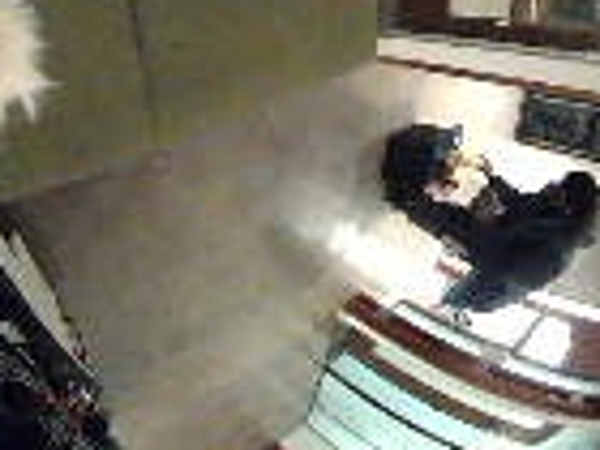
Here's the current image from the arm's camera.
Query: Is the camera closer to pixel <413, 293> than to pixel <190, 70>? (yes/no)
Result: No
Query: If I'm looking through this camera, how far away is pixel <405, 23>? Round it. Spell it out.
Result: One hundred forty-three centimetres
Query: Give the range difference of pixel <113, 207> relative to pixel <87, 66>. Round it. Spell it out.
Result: Sixty-three centimetres
